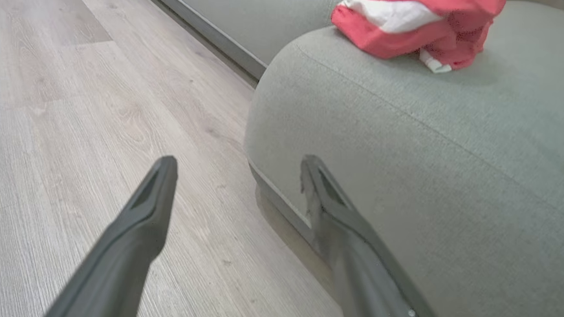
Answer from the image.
Q: Find the distance between the spot at (378, 99) and the camera. (Unit: centimetres)
A: 37.8
Q: Estimate how far from the lens the spot at (315, 305) is. (Unit: centimetres)
A: 53.7
Q: Say which is nearer to the lens: the spot at (489, 169) or the spot at (27, 104).
A: spot at (489, 169)
Q: What's the depth of the spot at (354, 57) in this frame? (Unit: centimetres)
A: 41.6
